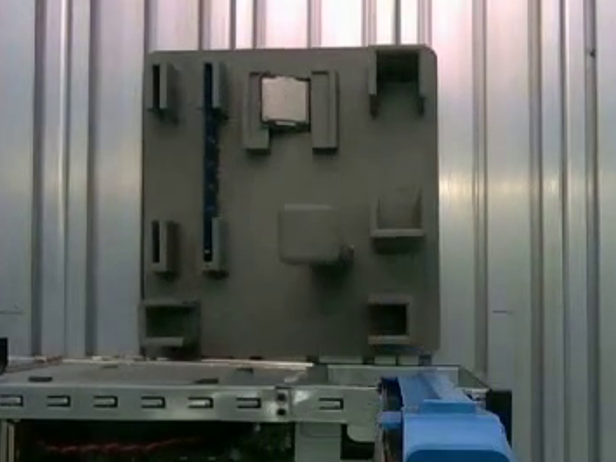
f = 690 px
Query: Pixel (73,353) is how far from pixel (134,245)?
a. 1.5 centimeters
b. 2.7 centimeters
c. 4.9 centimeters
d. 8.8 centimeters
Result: d.
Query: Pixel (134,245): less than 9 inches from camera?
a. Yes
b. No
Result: b.
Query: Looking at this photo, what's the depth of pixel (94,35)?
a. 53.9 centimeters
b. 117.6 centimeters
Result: a.
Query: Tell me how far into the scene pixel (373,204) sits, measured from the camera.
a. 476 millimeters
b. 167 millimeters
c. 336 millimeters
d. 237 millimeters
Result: a.
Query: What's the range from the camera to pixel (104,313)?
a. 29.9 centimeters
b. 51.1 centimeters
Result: b.
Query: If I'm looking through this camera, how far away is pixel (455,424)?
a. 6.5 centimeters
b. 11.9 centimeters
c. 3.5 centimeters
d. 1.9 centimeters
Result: b.
